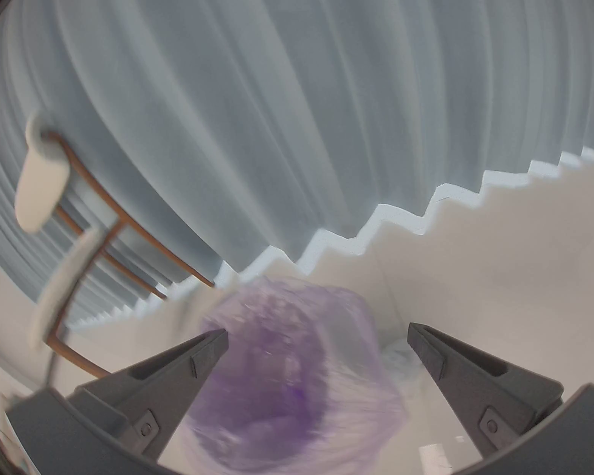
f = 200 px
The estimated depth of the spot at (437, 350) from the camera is 61 mm.
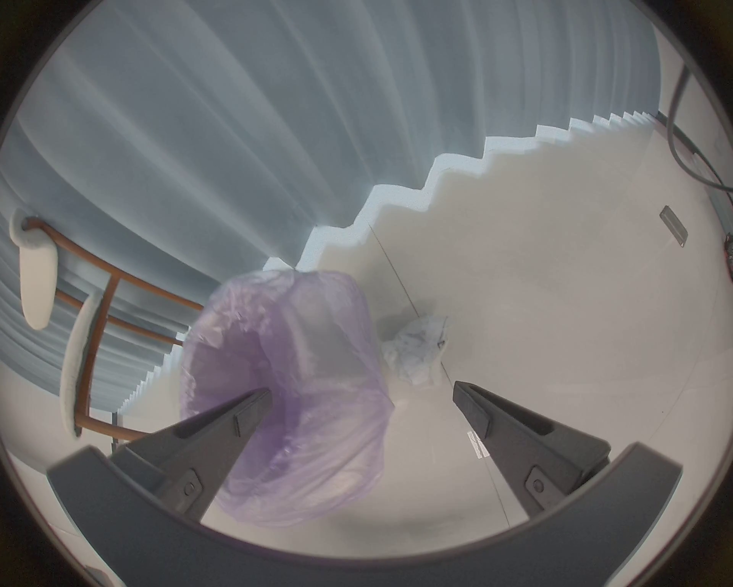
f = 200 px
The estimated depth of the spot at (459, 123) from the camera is 355 mm.
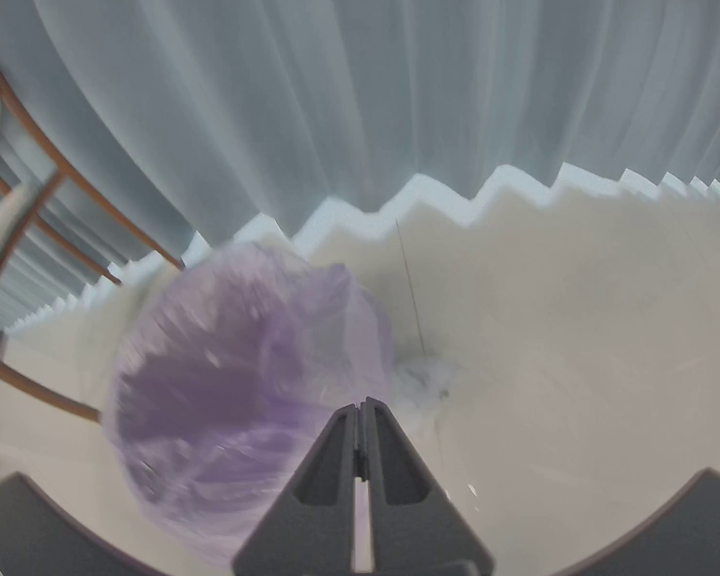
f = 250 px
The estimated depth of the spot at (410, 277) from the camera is 443 mm.
